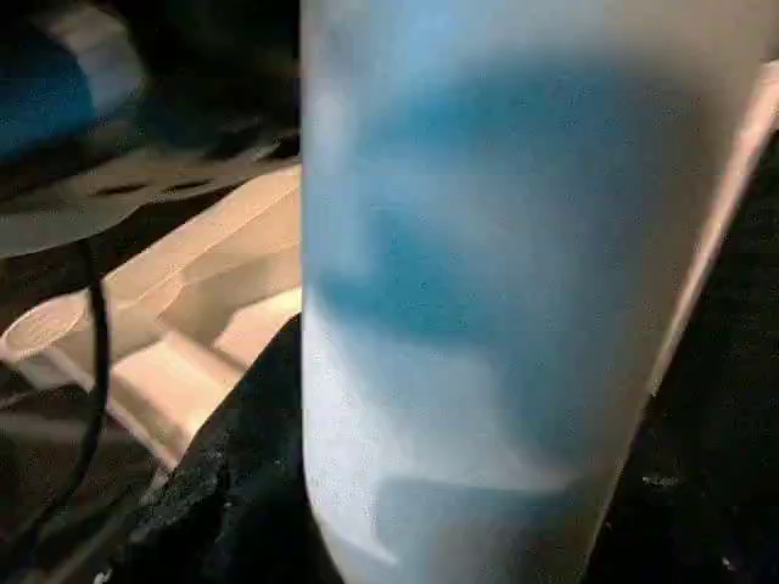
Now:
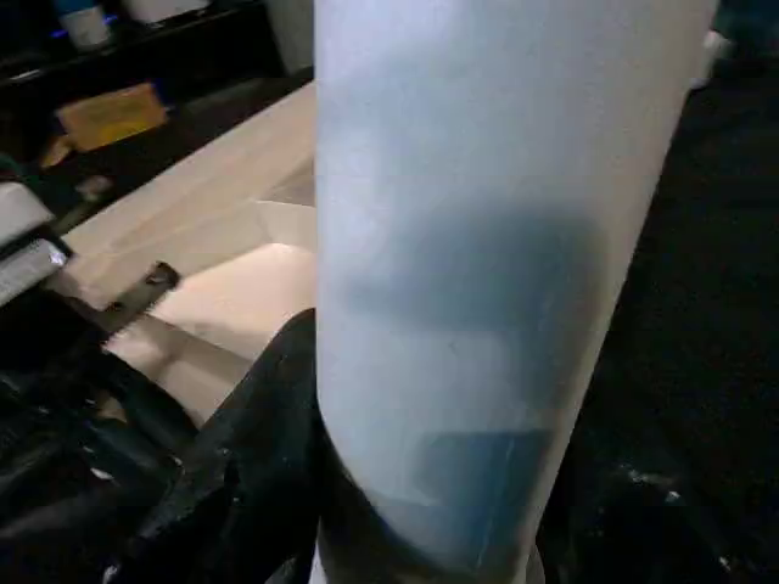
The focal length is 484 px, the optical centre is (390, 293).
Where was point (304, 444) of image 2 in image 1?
on the gripper
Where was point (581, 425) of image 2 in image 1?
on the gripper
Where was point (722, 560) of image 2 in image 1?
on the gripper
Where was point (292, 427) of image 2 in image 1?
on the gripper
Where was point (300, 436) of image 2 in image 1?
on the gripper
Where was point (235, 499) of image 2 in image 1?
on the gripper
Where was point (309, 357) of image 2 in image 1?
on the gripper
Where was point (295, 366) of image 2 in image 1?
on the gripper
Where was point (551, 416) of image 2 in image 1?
on the gripper
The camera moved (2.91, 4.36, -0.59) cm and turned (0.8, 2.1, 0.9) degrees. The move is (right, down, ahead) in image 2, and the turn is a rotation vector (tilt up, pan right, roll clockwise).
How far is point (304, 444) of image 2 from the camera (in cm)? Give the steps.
Same point in image 1: it moves with the camera, so can't triangulate
Estimated depth ≈ 6.9 cm
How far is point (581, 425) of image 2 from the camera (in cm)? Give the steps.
Same point in image 1: it moves with the camera, so can't triangulate
Estimated depth ≈ 7.1 cm
